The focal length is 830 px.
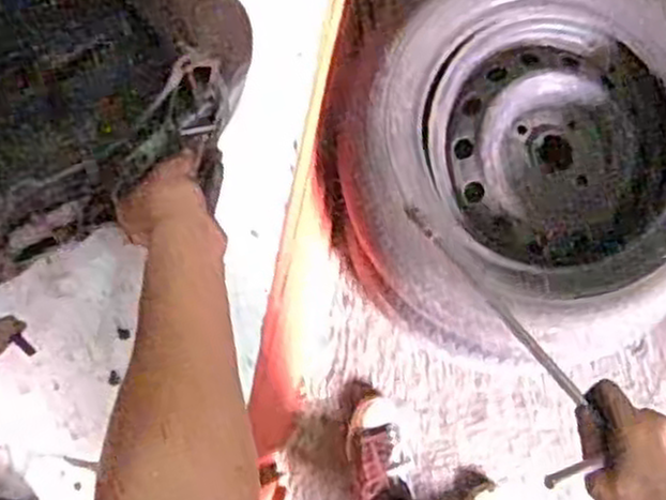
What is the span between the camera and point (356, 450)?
1.466 meters

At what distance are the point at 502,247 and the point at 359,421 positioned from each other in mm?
515

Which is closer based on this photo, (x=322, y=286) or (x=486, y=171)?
(x=486, y=171)

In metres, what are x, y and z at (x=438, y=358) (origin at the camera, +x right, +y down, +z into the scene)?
(0.193, 0.196, 1.494)

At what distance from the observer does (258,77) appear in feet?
3.011

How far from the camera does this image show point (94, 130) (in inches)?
29.06

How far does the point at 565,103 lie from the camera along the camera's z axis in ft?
3.592

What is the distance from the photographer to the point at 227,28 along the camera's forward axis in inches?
32.92

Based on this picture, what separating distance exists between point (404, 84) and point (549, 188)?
0.250m

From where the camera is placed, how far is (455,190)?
1.076m

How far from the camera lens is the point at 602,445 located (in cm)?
60.9

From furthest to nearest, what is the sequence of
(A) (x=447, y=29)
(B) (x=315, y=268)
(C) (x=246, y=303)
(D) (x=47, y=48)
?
(B) (x=315, y=268), (A) (x=447, y=29), (C) (x=246, y=303), (D) (x=47, y=48)

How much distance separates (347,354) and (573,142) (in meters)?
0.594

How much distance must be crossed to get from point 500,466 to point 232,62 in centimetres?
92.1

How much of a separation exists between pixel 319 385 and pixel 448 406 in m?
0.233

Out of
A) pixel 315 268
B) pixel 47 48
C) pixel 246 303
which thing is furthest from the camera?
pixel 315 268

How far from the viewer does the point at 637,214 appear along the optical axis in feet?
3.571

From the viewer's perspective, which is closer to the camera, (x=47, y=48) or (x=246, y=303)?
(x=47, y=48)

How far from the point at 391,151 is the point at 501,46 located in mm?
219

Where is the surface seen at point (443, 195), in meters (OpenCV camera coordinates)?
(0.145, -0.070, 1.067)

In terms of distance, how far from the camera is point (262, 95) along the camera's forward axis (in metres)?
0.919

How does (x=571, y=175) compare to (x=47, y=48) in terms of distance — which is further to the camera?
(x=571, y=175)

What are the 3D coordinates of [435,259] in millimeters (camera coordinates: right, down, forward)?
(129, 12, 1029)
